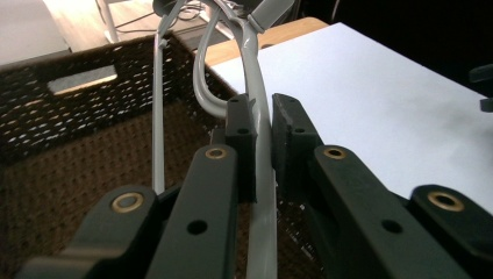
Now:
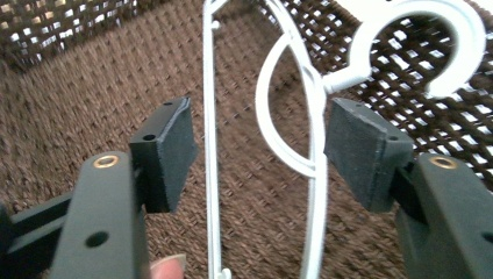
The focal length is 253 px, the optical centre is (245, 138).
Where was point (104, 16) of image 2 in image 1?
[85, 125]
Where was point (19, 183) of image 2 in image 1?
out of view
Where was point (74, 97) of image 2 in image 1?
[44, 186]
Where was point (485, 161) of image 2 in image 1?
hidden
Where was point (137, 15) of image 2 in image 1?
[110, 126]
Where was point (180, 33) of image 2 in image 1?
[140, 140]
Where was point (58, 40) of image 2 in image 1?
[44, 140]
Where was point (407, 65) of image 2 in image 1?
hidden
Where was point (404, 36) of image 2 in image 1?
hidden
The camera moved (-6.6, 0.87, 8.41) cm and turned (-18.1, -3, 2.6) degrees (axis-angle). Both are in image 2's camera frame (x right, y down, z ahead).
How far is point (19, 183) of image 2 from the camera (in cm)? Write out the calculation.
Same point in image 1: out of view, so can't triangulate
Estimated depth ≈ 15.0 cm
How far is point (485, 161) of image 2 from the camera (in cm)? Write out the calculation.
Same point in image 1: hidden, so can't triangulate
Estimated depth ≈ 17.4 cm
